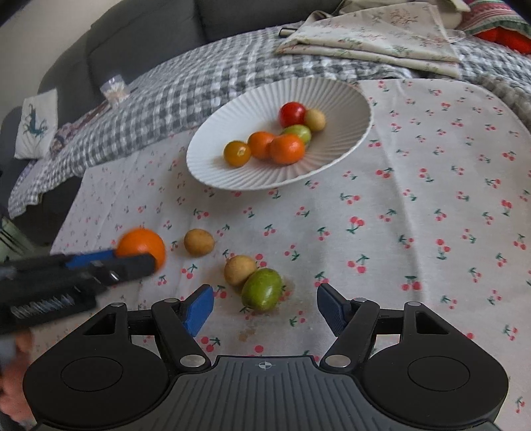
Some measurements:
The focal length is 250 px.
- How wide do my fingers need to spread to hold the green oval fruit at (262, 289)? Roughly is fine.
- I'd put it at 3 cm.
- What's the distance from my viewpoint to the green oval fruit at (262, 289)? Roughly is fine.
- I'd say 17 cm.
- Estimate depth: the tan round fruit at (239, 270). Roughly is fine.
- Maybe 19 cm.
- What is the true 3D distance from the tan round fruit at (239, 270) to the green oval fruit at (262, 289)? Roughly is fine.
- It's about 3 cm.
